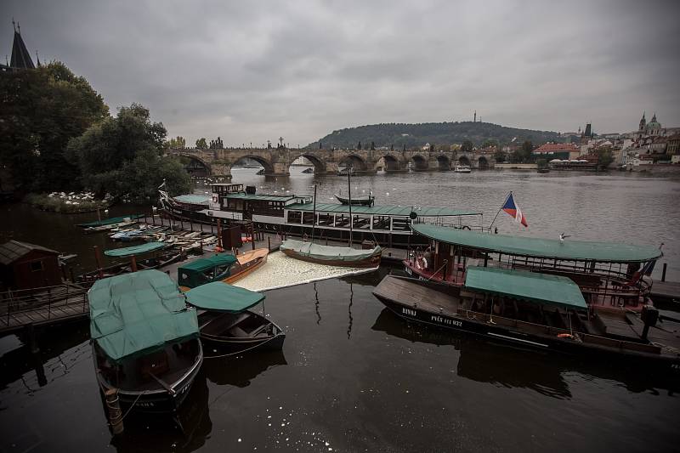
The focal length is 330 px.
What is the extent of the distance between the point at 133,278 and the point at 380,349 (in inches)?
495

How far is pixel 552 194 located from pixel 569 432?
2975 inches

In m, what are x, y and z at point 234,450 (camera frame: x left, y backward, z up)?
(3.47, -10.94, -7.36)

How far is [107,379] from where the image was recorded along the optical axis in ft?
40.4

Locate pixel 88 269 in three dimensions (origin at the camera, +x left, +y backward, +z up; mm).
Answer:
(20362, -27047, -3514)

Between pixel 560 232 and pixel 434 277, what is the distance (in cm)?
3024

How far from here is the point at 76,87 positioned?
74.8m

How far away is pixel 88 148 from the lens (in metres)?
54.8

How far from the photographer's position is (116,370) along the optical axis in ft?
40.9

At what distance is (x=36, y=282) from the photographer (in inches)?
731

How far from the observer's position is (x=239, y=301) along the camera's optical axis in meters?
15.8

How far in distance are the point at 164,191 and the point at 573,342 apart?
51840 millimetres

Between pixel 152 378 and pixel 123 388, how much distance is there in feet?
3.02

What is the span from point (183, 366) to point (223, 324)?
11.7 feet

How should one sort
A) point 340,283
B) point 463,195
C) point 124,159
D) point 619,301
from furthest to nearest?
point 463,195 → point 124,159 → point 340,283 → point 619,301

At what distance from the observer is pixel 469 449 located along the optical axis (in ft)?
35.6

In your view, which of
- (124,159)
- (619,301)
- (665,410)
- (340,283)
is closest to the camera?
(665,410)

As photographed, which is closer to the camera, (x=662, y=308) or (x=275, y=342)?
(x=275, y=342)

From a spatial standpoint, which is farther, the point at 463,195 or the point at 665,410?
the point at 463,195

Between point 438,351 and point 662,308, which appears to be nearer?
point 438,351

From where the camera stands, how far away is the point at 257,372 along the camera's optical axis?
14820 millimetres

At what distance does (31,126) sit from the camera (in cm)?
6009

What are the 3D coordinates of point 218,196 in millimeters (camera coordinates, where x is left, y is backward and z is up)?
(13927, -38094, 3397)
